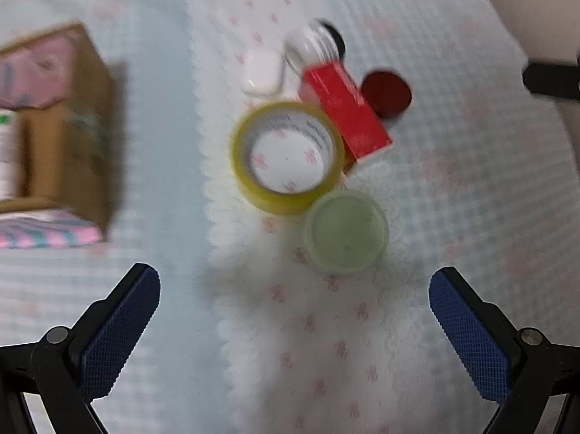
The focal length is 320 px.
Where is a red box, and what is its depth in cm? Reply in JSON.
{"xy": [346, 110], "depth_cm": 28.5}
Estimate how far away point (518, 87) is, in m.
0.376
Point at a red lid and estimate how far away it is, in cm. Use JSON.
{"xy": [385, 92], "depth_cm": 29.9}
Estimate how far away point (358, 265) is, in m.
0.245
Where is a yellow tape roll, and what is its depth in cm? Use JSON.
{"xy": [287, 156], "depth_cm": 30.3}
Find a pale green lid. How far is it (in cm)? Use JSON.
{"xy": [345, 231], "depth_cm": 25.3}
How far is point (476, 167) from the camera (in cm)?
32.0
